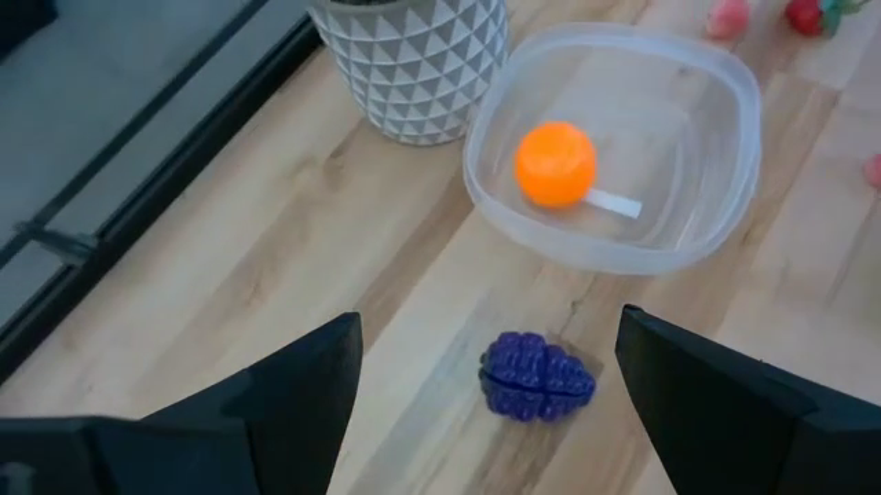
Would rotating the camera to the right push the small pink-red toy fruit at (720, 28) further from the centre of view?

No.

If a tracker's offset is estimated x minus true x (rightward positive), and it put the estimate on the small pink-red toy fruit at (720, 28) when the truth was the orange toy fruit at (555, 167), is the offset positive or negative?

Positive.

